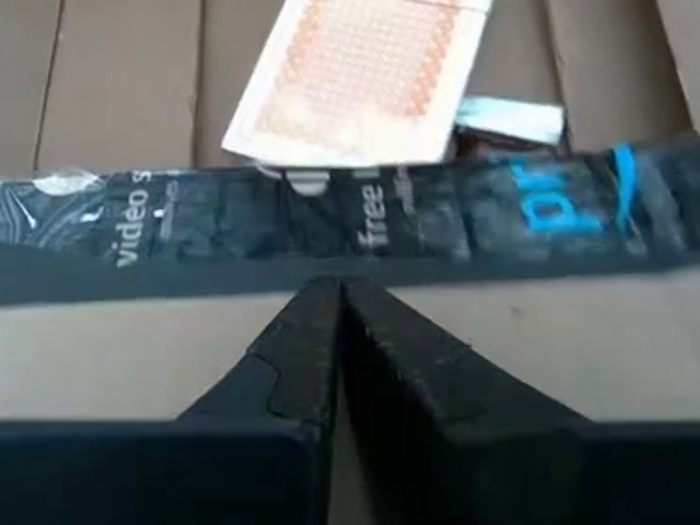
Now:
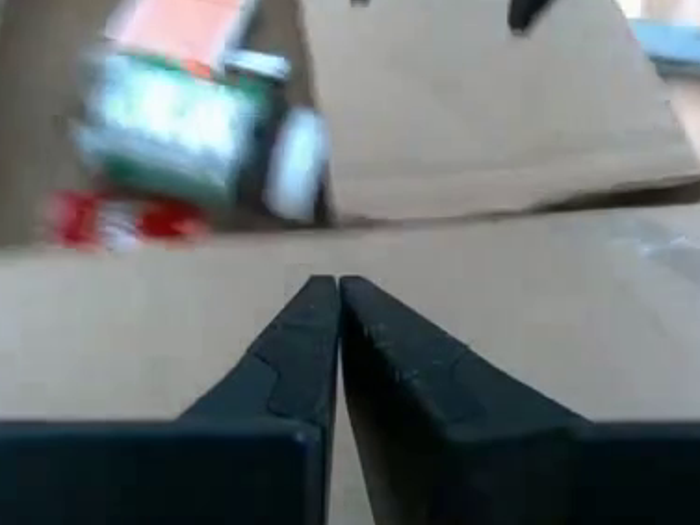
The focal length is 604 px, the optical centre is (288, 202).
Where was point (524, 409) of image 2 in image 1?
on the gripper
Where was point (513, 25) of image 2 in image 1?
moved
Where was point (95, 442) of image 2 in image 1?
on the gripper
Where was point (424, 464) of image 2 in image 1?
on the gripper
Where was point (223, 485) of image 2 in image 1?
on the gripper
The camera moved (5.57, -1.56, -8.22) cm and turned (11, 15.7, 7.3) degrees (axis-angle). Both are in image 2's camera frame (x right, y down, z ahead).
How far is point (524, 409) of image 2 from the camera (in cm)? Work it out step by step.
In image 1: it moves with the camera, so can't triangulate
Depth by eye ≈ 6.0 cm
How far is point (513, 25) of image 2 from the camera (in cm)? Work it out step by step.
In image 1: it moved, so can't triangulate
Depth by eye ≈ 17.7 cm
